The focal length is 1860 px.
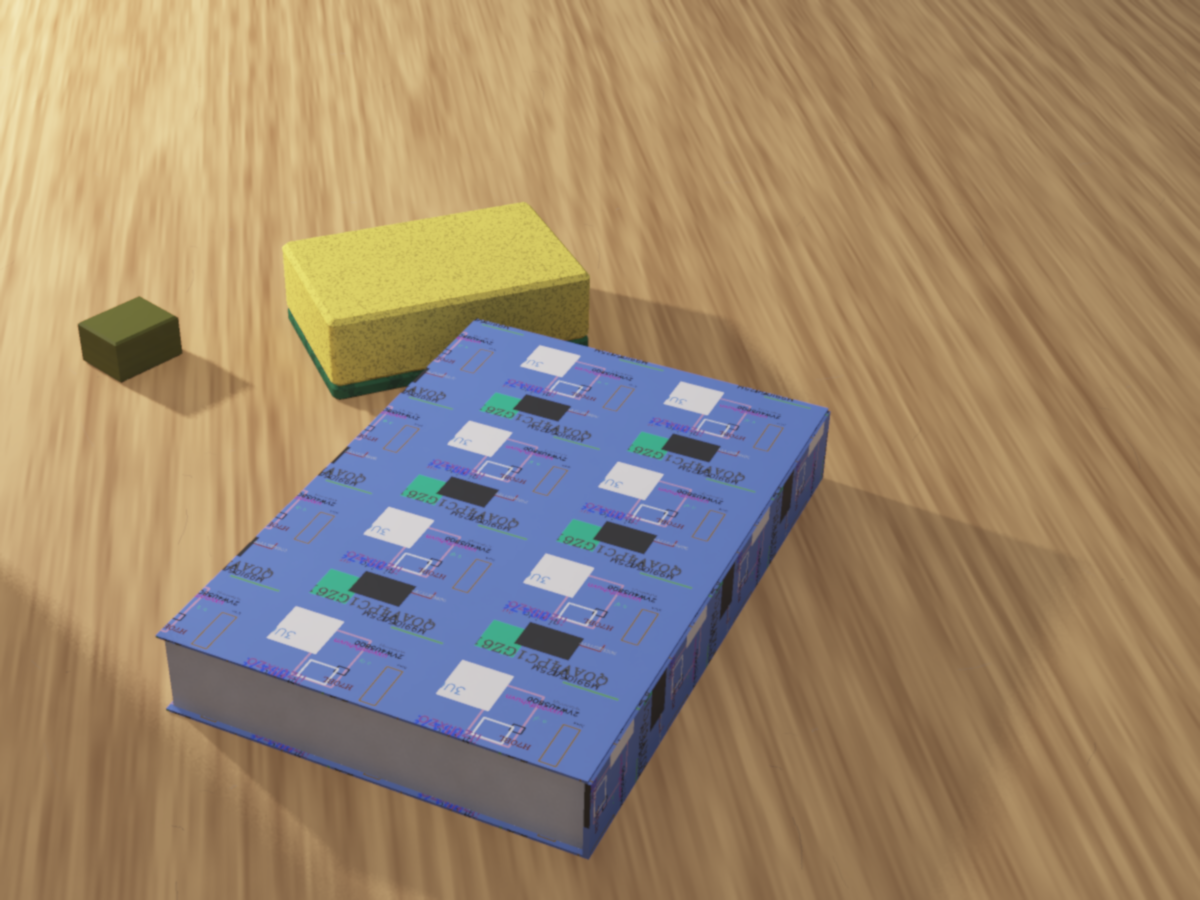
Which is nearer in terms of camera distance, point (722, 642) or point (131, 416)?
point (722, 642)

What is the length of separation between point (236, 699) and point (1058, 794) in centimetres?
25.2

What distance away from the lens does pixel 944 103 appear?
3.240 feet

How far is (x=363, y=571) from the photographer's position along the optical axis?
1.954 feet

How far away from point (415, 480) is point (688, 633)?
0.12 m

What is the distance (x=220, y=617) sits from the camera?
1.887ft

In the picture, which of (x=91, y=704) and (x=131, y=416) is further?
(x=131, y=416)

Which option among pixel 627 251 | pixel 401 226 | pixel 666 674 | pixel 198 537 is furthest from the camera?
pixel 627 251

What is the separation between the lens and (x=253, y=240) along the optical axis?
842 millimetres

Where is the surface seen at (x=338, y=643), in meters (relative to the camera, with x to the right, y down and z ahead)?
(-0.080, 0.059, 0.566)

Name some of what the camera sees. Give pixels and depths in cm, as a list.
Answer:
- block (130, 339): 73.4 cm
- sponge (427, 292): 73.4 cm

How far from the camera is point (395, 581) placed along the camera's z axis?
59.2 centimetres

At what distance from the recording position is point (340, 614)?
0.58m

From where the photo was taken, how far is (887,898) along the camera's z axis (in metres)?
0.53

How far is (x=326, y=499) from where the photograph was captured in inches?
24.70

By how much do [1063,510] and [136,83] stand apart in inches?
21.85

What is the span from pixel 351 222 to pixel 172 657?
333 mm

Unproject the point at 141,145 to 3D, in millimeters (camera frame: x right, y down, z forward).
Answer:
(-227, -151, 921)
